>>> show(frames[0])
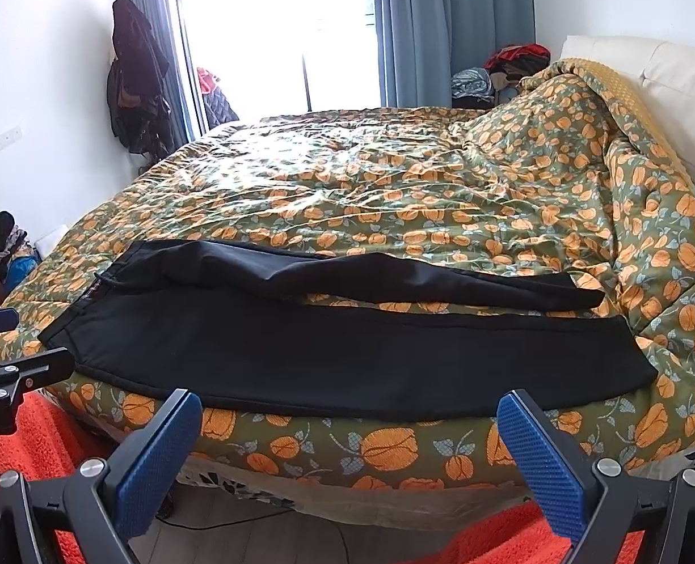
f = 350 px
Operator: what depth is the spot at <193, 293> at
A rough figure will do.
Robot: 528 millimeters.
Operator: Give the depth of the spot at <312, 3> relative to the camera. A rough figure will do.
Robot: 2120 millimeters.
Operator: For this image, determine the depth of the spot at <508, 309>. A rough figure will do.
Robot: 443 millimeters.
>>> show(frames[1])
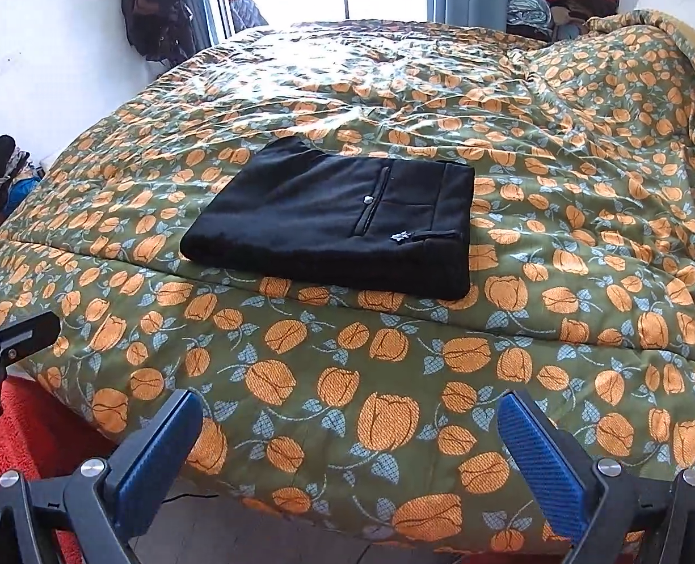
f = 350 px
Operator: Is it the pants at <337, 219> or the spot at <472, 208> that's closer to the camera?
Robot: The pants at <337, 219>.
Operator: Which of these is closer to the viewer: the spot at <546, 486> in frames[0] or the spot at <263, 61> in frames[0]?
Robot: The spot at <546, 486> in frames[0].
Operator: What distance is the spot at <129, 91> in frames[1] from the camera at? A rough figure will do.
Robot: 1970 millimeters.
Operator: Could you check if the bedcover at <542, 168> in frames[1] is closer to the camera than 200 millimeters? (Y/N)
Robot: N.
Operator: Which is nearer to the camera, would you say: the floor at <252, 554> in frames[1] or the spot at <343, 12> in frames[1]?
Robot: The floor at <252, 554> in frames[1].
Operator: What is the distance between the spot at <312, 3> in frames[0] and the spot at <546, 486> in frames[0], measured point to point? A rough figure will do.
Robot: 3083 millimeters.
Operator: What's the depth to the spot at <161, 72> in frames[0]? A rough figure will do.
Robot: 2158 millimeters.
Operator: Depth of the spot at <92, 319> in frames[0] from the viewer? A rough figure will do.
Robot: 491 millimeters.
